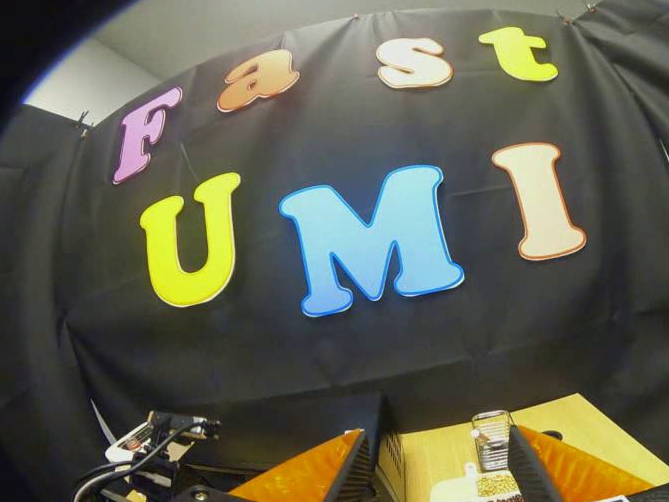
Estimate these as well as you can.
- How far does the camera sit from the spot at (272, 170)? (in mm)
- The depth is 674 mm.
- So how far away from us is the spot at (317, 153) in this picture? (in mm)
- The depth is 658 mm.
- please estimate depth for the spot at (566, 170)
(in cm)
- That's 54.2 cm.
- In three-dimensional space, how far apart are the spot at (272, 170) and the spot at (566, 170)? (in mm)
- Roughly 636 mm in a straight line.
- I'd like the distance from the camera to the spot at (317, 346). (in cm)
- It's about 63.8 cm away.
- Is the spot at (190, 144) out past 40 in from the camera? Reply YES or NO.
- NO
